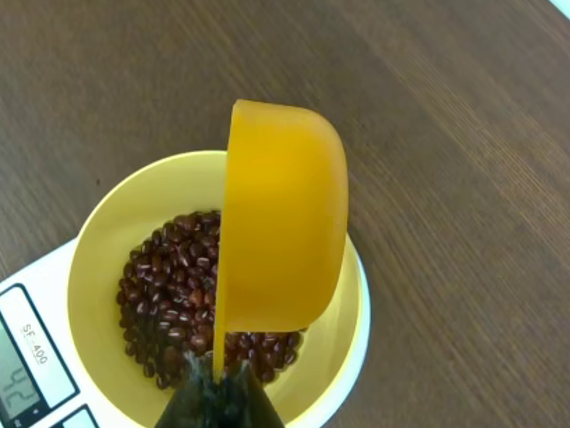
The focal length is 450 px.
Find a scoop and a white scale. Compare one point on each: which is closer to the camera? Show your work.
Scoop: at (283, 218), depth ≈ 10.6 cm
White scale: at (36, 418), depth ≈ 22.4 cm
Depths: 10.6 < 22.4
Closer to the camera: scoop
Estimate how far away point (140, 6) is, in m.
0.333
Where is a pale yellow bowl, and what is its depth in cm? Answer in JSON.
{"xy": [176, 187], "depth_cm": 21.4}
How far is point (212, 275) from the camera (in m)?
0.219
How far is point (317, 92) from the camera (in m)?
0.313
